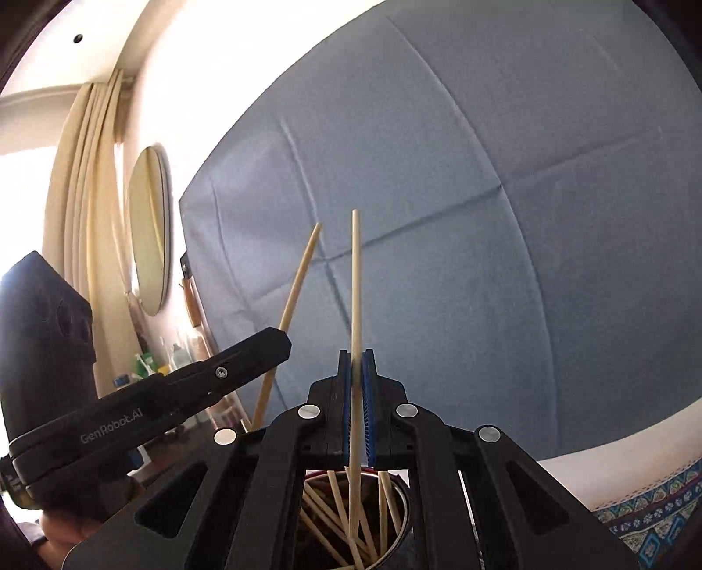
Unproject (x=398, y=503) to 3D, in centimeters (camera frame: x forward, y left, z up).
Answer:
(12.3, -2.8, -12.7)

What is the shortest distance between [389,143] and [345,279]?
0.157m

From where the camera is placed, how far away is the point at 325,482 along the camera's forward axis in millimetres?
155

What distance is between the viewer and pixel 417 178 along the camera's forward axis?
23.8 centimetres

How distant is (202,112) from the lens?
429mm

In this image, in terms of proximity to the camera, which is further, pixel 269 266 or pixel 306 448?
pixel 269 266

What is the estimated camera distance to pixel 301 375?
383mm

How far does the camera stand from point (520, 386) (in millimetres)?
217

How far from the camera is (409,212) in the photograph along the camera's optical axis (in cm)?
25.0

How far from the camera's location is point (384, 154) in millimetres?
251

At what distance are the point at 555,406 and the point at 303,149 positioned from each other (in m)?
0.415

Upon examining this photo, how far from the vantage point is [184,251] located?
54.9 centimetres

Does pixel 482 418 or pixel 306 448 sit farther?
pixel 482 418

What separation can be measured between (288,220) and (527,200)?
0.281 metres

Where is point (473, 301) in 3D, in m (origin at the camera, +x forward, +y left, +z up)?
(0.231, -0.113, -0.008)

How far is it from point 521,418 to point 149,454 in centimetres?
74.1

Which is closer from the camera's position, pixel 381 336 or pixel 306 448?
pixel 306 448
